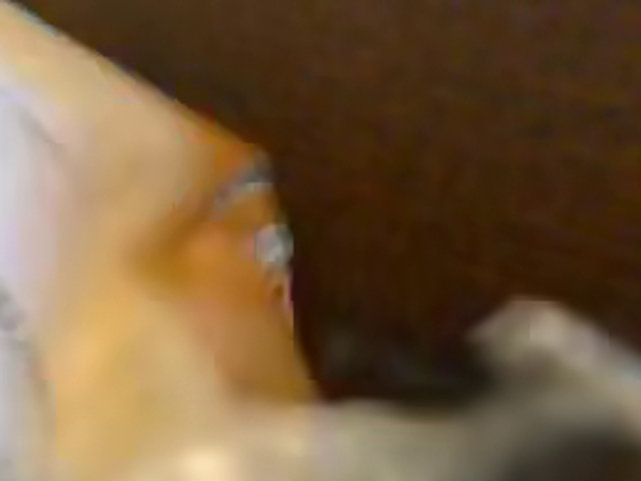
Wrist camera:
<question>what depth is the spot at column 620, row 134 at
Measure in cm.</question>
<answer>8.8 cm</answer>
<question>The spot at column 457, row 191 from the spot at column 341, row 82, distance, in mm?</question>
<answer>20 mm</answer>
